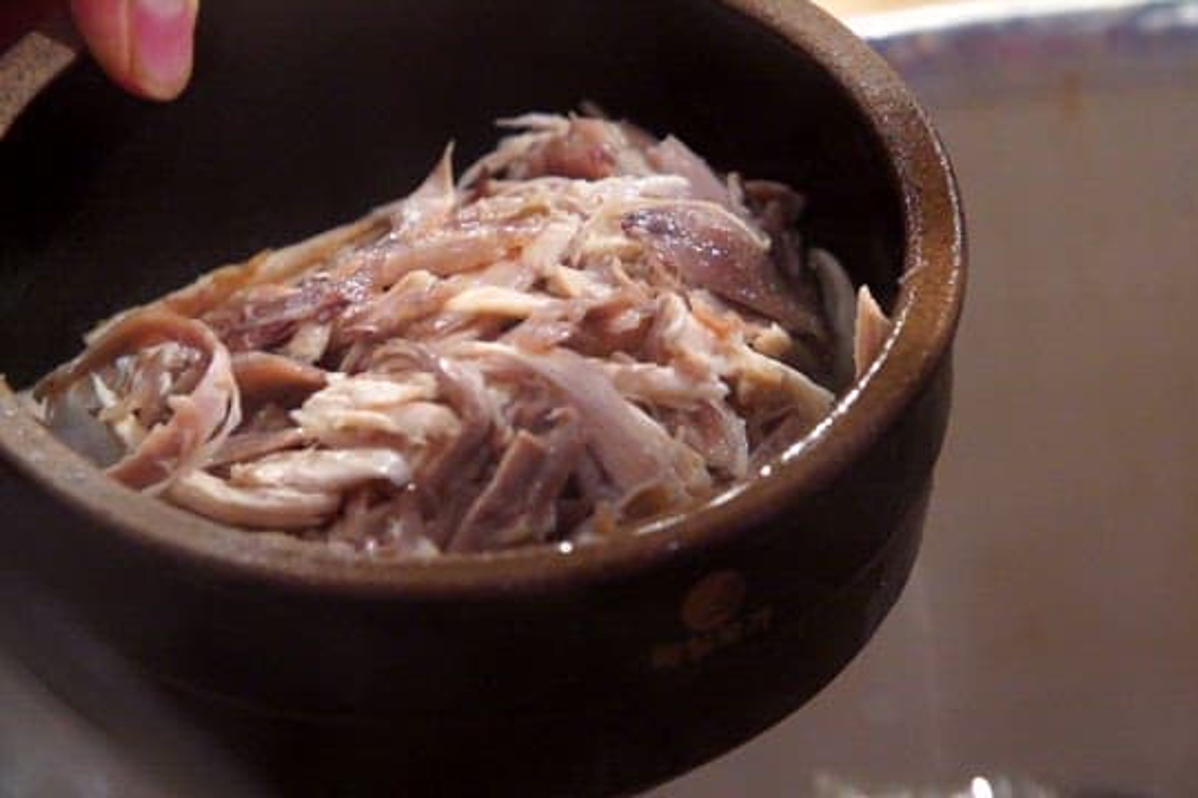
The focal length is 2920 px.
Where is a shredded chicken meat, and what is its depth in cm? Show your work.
Pixel: (486, 353)
Opposite edges: (54, 426), (866, 293)
Size in the image = sqrt((866 - 54)^2 + (426 - 293)^2) = 823 px
Actual size: about 12.0 cm
Distance from the camera = focal length * actual size / size in the image = 2920 * 12.0 / 823 = 42.6 cm
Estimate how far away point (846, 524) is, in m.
0.393
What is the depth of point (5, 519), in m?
0.386
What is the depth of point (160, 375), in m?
0.428
